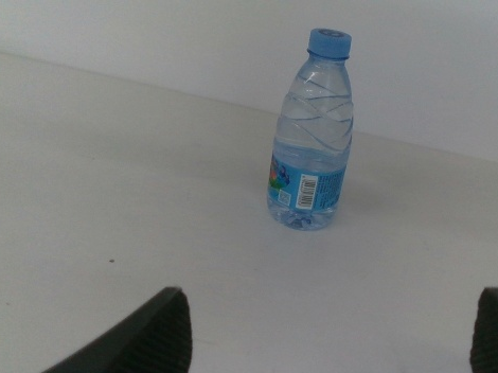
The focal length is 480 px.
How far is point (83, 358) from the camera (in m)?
0.083
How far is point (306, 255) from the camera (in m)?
0.391
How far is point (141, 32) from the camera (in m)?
0.613
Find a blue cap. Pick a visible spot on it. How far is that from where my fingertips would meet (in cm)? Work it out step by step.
Where the fingertips would meet: at (332, 322), depth ≈ 11.9 cm
Blue cap: at (330, 41), depth ≈ 35.0 cm
Forward = object depth - fingertip depth = 35.0 - 11.9 = 23.1 cm
Right of the fingertips ≈ 1.2 cm
Down from the fingertips ≈ -14.3 cm
Straight-line distance = √(forward² + right² + down²) = √(23.1² + 1.2² + (-14.3)²) = 27.2 cm
